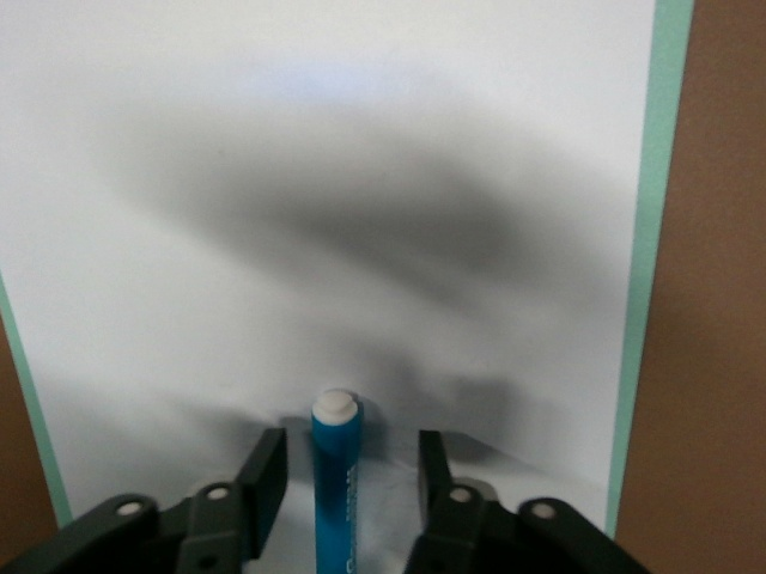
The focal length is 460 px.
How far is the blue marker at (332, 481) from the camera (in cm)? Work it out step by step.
Real size ≈ 1.5 cm
Opposite edges: (314, 481), (357, 481)
Size in the image = 357 − 314 = 43 px
Depth = focal length × real size ÷ size in the image = 460 × 1.5 ÷ 43 = 16.0 cm
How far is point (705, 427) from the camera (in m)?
0.158
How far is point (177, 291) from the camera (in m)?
0.156
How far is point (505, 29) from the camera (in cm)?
12.8
